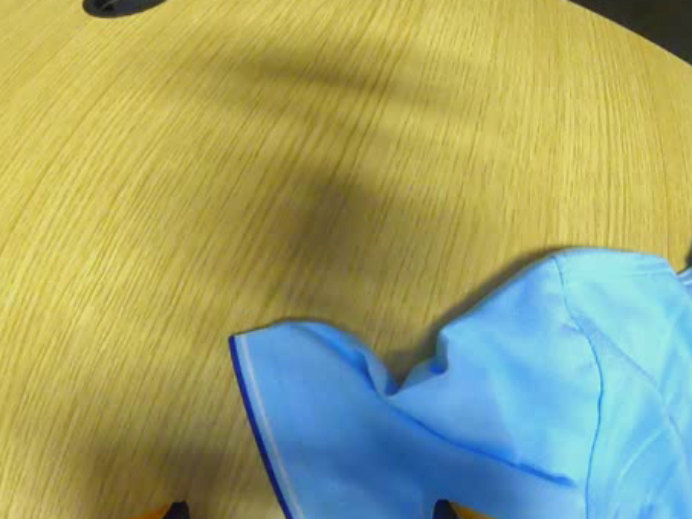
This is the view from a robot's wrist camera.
<question>distance camera the light blue polo shirt at <575, 426>
No need to be exact.</question>
<answer>155 mm, roughly.</answer>
<question>pixel <535, 502> further from lens than the wooden table at <25, 274>
Reply YES or NO.</question>
<answer>NO</answer>
<question>What depth does the camera see pixel <460, 310> at? No need to be exact.</question>
<answer>178 mm, roughly.</answer>
<question>Estimate the distance from the camera to pixel <153, 203>. No need to be exact.</question>
<answer>Roughly 183 mm.</answer>
